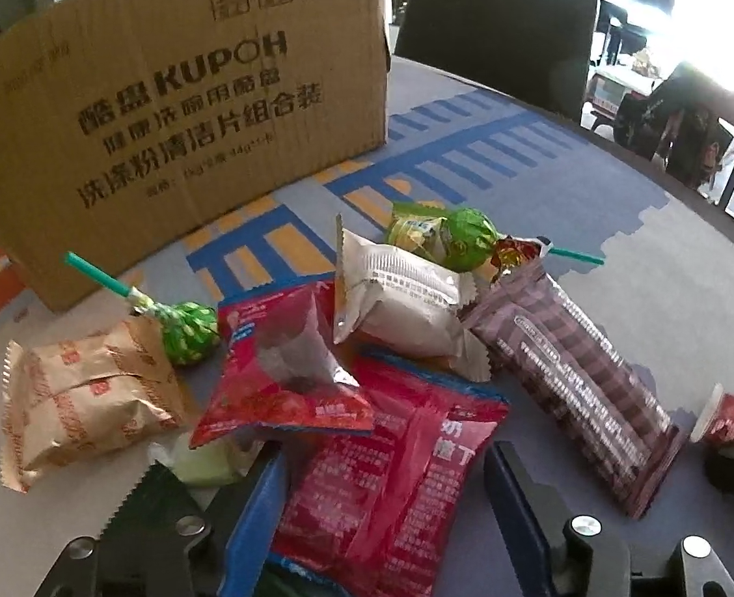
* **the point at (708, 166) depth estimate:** 386 millimetres.
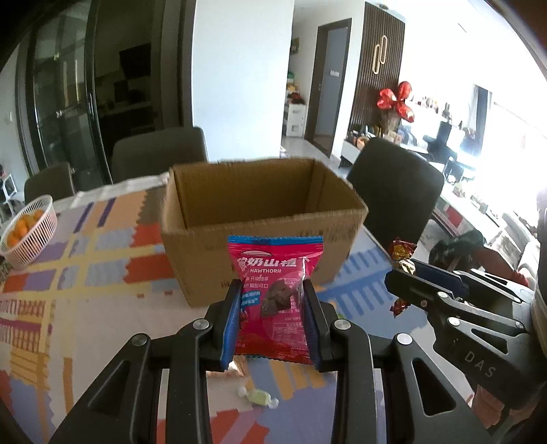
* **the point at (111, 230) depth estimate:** 379 millimetres.
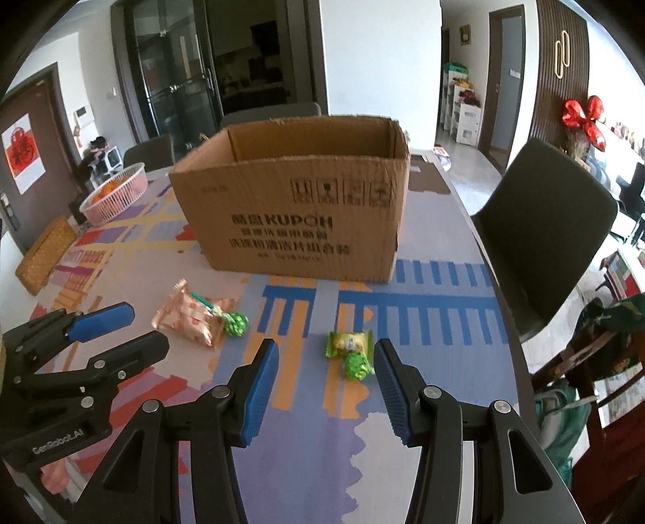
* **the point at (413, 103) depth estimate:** 1015 millimetres.
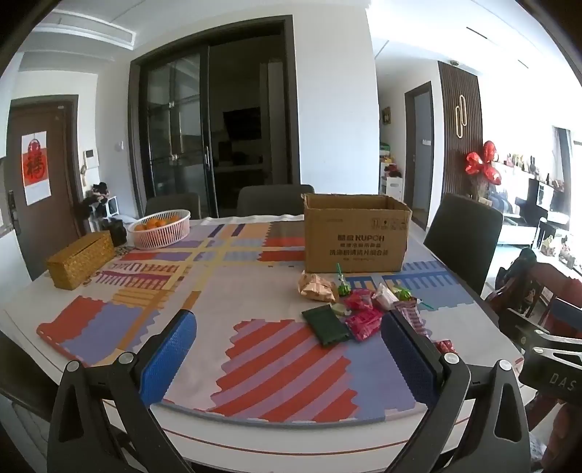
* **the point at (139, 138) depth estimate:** 1583 millimetres.
